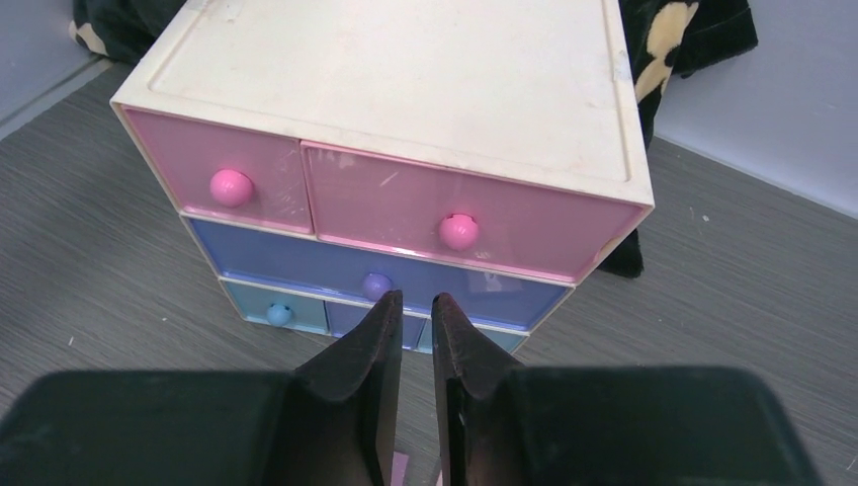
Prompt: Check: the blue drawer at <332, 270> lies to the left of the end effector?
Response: yes

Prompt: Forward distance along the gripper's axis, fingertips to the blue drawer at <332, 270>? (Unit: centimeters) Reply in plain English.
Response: Around 8.5 cm to go.

